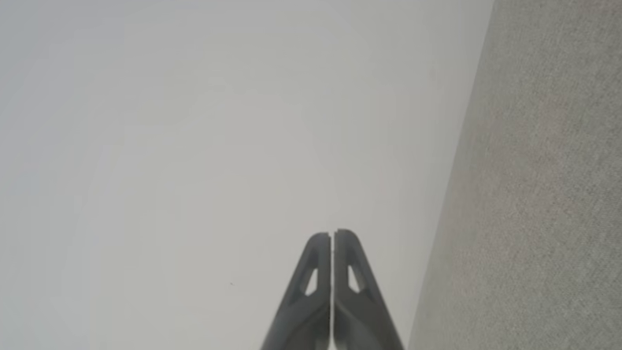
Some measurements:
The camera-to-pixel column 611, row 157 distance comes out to 0.18 m.
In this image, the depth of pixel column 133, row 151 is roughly 0.53 m.
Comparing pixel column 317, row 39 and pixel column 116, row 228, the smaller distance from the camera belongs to pixel column 317, row 39.
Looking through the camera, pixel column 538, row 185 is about 0.24 m away.
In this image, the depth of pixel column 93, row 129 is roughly 0.52 m.
